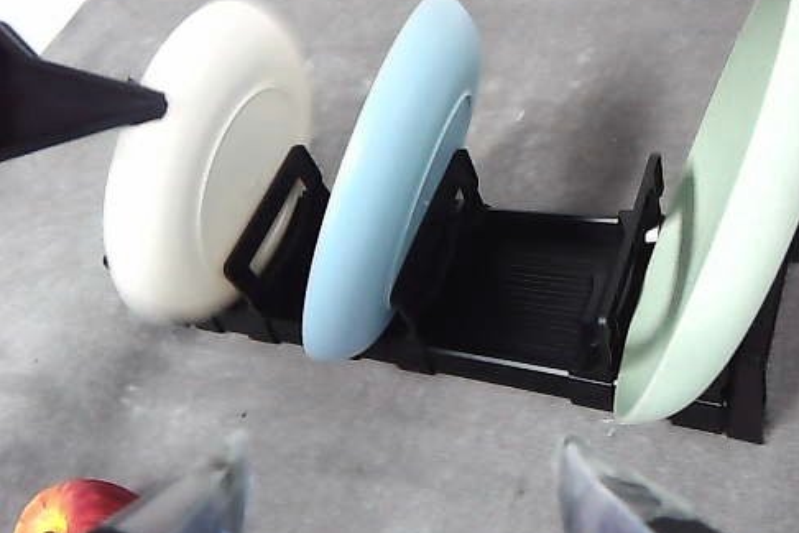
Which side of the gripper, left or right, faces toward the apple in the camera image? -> left
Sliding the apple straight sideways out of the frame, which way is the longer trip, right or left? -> right
